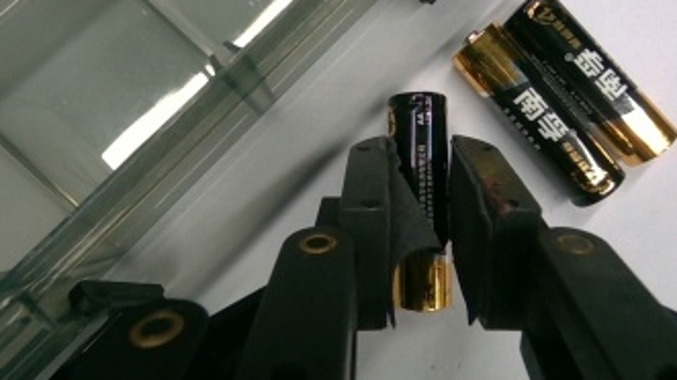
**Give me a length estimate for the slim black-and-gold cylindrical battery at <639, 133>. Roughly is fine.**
about 0.05 meters

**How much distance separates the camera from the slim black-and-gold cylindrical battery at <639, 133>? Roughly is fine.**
about 0.11 meters

